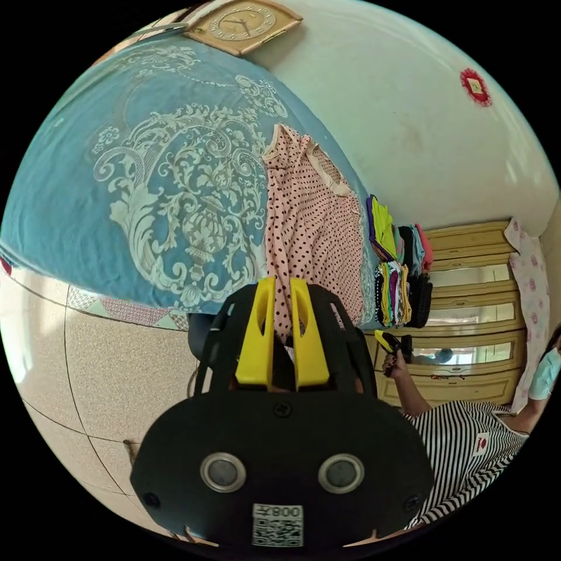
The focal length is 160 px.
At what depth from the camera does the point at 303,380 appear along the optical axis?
0.06 metres

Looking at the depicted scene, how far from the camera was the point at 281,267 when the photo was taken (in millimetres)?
340

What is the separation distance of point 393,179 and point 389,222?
38.0 centimetres

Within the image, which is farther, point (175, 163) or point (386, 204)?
point (386, 204)

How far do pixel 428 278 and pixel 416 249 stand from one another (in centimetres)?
29.5

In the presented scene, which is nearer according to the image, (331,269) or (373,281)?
(331,269)

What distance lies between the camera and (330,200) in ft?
1.94

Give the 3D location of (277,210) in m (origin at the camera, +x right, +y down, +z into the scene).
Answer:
(-0.012, -0.174, 0.358)

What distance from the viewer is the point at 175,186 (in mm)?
202

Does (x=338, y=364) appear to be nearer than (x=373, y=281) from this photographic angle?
Yes

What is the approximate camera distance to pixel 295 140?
1.457ft

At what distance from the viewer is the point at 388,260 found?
119.2 cm

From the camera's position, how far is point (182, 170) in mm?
210

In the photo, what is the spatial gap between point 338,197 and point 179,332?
99.9 cm

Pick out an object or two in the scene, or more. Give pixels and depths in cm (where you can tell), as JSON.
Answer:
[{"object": "pink dotted shirt", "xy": [307, 216], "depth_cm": 45.9}, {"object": "blue bedspread", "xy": [116, 193]}]

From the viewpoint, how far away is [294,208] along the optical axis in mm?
405

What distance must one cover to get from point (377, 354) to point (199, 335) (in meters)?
1.97

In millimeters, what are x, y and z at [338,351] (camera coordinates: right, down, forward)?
(26, 31, 71)
